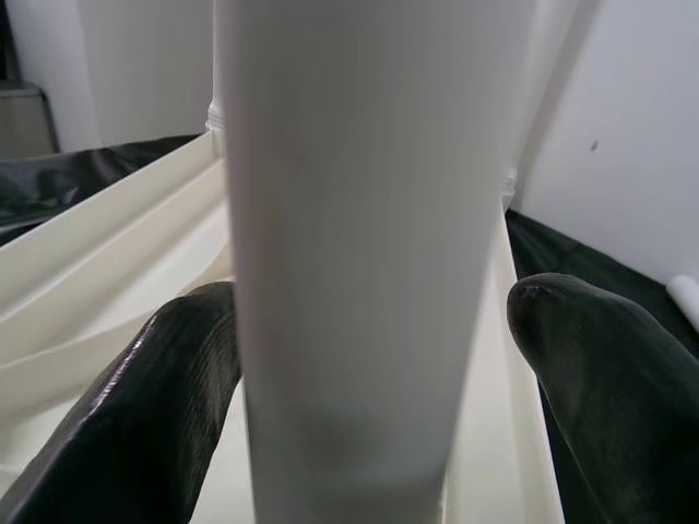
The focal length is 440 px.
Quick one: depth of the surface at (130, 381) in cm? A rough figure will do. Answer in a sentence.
The surface at (130, 381) sits 6 cm from the camera.

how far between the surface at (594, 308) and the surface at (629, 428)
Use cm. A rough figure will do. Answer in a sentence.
The Euclidean distance from the surface at (594, 308) to the surface at (629, 428) measures 2 cm.

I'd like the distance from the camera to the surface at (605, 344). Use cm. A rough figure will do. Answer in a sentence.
From the viewpoint of this photo, the surface at (605, 344) is 7 cm away.

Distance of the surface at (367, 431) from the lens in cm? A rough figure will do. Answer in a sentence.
The image puts the surface at (367, 431) at a depth of 6 cm.

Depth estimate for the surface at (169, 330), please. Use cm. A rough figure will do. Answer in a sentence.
The distance from the camera to the surface at (169, 330) is 7 cm.

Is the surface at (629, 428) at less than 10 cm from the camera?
yep

